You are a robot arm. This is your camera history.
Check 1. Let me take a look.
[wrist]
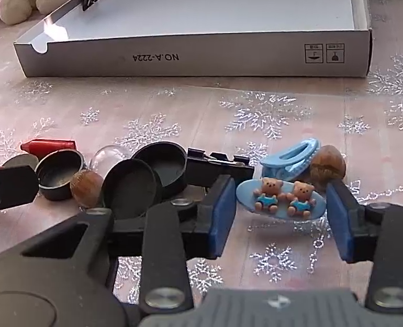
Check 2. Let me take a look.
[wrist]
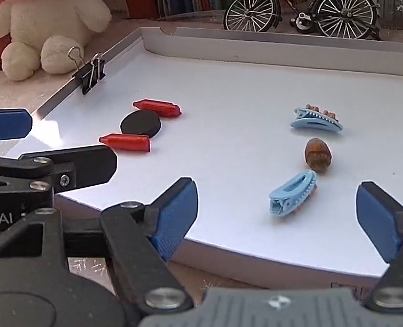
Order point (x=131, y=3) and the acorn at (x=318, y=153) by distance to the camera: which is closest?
acorn at (x=318, y=153)

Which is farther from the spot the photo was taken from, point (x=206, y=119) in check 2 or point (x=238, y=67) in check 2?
point (x=238, y=67) in check 2

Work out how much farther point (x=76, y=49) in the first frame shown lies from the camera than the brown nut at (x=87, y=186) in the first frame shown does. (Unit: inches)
3.7

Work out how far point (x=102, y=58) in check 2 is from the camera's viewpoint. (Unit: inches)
14.6

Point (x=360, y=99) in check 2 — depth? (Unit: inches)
11.6

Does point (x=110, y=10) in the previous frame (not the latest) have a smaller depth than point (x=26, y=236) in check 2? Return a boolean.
false

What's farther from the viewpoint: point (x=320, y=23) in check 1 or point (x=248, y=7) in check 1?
point (x=248, y=7) in check 1

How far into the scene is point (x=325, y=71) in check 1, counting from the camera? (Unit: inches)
9.7

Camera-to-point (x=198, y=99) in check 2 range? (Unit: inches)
13.4

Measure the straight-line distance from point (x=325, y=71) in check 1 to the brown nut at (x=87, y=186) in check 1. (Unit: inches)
6.6

